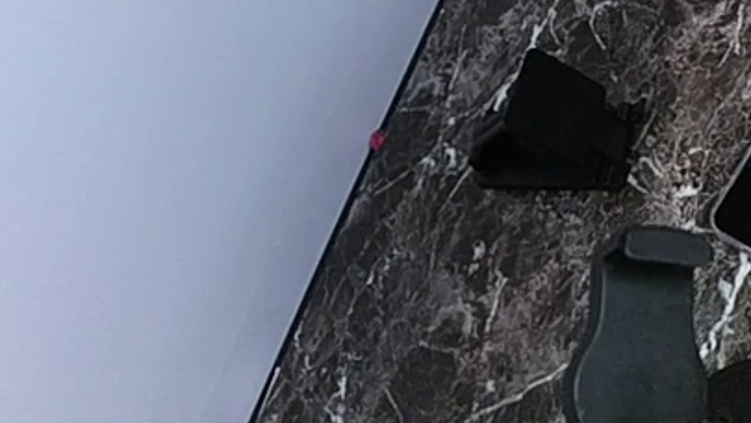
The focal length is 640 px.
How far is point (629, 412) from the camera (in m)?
0.134
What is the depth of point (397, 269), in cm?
52.2
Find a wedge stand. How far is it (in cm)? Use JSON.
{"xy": [555, 130], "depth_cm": 41.8}
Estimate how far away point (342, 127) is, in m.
0.643
